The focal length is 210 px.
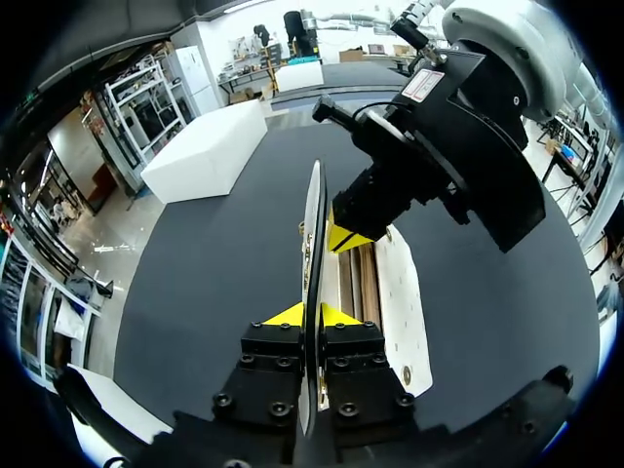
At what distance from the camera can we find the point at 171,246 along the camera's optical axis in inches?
17.53

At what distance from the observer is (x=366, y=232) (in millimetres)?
166

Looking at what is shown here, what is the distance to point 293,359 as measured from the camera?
0.237 feet

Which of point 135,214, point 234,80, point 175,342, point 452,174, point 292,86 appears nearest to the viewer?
point 452,174

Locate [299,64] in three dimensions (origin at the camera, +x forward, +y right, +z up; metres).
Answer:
(1.229, -0.094, 1.314)

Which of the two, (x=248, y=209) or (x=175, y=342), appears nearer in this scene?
(x=175, y=342)

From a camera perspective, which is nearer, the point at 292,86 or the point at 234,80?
the point at 292,86

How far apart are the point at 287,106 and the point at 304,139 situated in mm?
551

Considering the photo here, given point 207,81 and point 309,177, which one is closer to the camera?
point 309,177

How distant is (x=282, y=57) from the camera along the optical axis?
135.25 inches

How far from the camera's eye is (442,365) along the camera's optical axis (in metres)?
0.206

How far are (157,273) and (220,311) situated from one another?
0.236m

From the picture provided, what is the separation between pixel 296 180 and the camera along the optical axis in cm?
50.1

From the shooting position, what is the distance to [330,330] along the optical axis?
0.284 feet

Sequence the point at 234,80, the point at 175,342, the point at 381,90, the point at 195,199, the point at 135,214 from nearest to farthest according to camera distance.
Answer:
the point at 175,342 < the point at 195,199 < the point at 381,90 < the point at 135,214 < the point at 234,80

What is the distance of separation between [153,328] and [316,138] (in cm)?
69.6

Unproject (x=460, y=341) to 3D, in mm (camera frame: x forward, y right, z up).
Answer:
(218, 225, -166)

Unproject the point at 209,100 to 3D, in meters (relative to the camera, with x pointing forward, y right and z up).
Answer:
(3.620, -2.364, 3.022)

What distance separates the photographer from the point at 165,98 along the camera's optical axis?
2.505m

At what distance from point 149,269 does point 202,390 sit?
13.51 inches

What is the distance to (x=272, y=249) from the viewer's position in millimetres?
386

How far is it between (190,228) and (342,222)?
458 mm

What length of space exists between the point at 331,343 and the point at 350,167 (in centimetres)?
48.3
